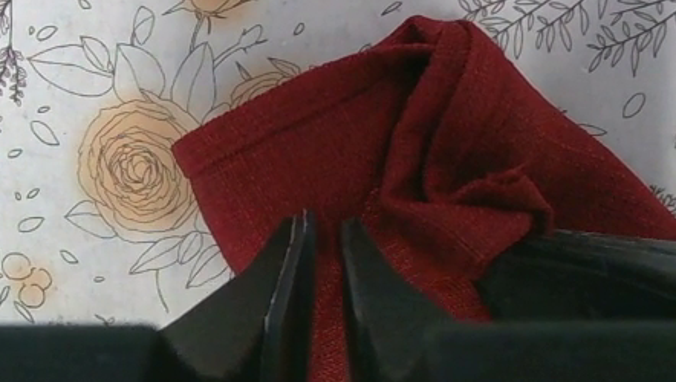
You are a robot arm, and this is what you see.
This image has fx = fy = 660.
<question>How far off is the spot at (589, 306) from whoever took this picture? Use metres. Number only.</question>
<answer>0.123</answer>
<question>How far off is the spot at (289, 226) from whoever took this picture? Use metres. Number only.</question>
<answer>0.136</answer>
<question>How far off is the spot at (87, 78) from whoever took this picture? Use metres. Number only.</question>
<answer>0.182</answer>
<question>How far off is the spot at (175, 301) from whoever took this picture? Use metres. Number only.</question>
<answer>0.193</answer>
<question>How far off is the spot at (360, 301) from whoever took this picture? Use metres. Number only.</question>
<answer>0.094</answer>
<question>How far off is the spot at (77, 75) from whoever took this picture? Use metres. Number only.</question>
<answer>0.182</answer>
<question>What's the distance to the spot at (312, 184) from the camera position? Use metres. Number only.</question>
<answer>0.152</answer>
